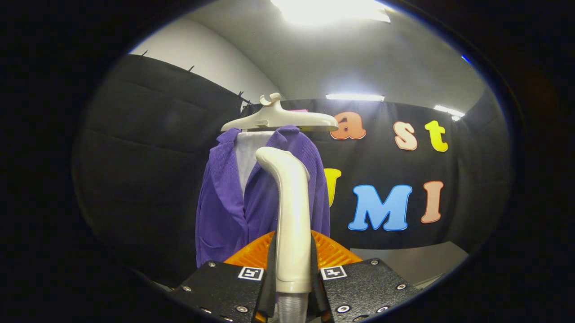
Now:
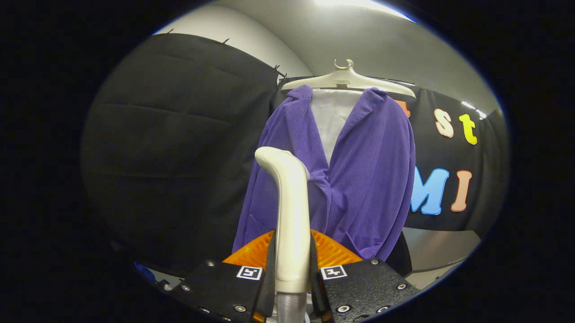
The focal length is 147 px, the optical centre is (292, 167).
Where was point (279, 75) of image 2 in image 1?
[243, 102]
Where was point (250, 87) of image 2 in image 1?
[213, 117]
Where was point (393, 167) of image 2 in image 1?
hidden
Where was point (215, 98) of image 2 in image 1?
[181, 131]
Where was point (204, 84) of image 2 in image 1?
[171, 117]
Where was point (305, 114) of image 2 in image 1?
[227, 157]
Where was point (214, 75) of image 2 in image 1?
[180, 108]
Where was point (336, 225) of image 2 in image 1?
hidden
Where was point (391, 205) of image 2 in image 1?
hidden
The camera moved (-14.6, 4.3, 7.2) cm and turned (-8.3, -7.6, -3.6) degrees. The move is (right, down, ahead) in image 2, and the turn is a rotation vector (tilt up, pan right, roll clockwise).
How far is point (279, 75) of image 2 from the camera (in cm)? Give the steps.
Same point in image 1: (243, 102)
Lens distortion: too large to triangulate
Estimated depth: about 111.2 cm
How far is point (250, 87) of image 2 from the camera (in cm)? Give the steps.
Same point in image 1: (213, 117)
Lens distortion: too large to triangulate
Estimated depth: about 85.9 cm
